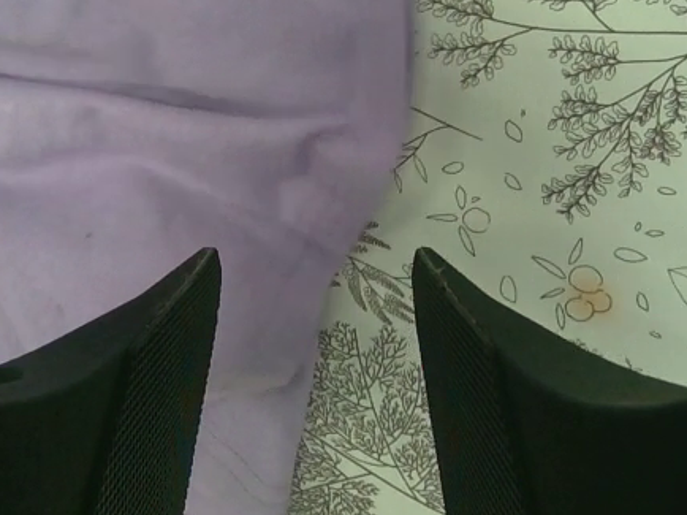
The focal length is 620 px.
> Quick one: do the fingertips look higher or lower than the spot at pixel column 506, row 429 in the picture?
Higher
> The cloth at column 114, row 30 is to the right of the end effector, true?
No
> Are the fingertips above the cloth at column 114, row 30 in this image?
No
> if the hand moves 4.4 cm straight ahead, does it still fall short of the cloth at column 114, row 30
Yes
